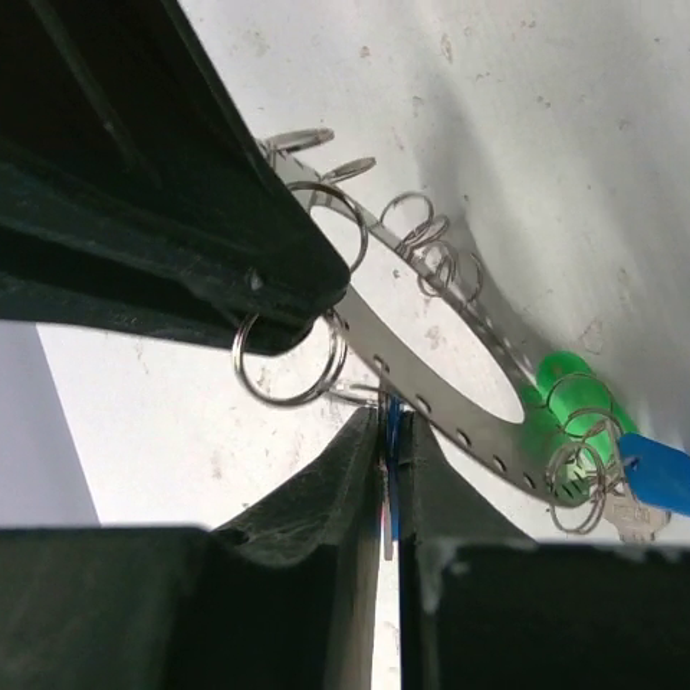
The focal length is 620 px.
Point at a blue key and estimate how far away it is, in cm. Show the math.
Position in the image: (666, 479)
Edge pixels: (654, 507), (675, 449)
Span in the image = √((675 - 654)² + (507 - 449)²) = 62 px
Real span ≈ 2.0 cm
Distance from the camera = focal length × real span / span in the image = 620 × 2.0 / 62 = 20.0 cm
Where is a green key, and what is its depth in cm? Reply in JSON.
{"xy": [571, 396], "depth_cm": 21.2}
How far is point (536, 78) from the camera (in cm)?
21.3
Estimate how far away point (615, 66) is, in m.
0.195
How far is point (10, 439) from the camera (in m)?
0.606
